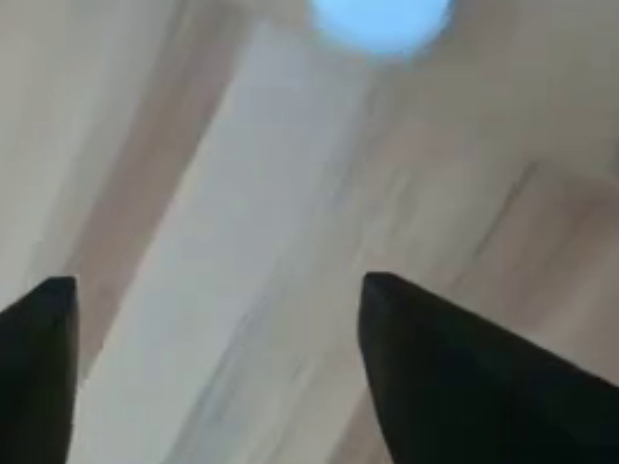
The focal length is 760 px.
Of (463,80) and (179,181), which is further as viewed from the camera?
(179,181)

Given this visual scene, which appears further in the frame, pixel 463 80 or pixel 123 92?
pixel 123 92

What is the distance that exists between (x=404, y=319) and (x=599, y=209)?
176 millimetres

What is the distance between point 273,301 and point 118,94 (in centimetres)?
9.5

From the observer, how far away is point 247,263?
27.9 centimetres

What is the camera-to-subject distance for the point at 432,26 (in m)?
0.15

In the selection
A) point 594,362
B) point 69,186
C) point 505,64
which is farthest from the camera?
point 69,186

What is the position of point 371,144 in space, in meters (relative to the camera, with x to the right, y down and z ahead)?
(0.019, -0.029, 0.260)

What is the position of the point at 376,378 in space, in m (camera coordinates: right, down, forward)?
(0.008, 0.019, 0.105)

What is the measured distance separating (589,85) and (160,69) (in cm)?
13.9

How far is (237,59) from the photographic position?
26.1 centimetres

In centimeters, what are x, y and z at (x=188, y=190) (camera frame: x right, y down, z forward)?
(-4.5, -1.5, 27.6)

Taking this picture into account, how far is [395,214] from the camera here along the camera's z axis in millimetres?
264

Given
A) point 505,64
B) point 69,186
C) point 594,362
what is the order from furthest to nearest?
point 69,186
point 594,362
point 505,64

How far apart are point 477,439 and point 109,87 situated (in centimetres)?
22.4

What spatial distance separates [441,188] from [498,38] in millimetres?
67

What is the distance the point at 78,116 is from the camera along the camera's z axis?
10.92 inches

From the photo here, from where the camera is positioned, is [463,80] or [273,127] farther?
[273,127]

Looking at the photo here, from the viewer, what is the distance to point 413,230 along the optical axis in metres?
0.26

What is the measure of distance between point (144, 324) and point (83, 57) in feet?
0.35

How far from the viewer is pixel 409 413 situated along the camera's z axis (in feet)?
0.31

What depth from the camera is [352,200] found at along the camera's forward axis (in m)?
0.27

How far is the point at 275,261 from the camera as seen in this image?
27.6cm
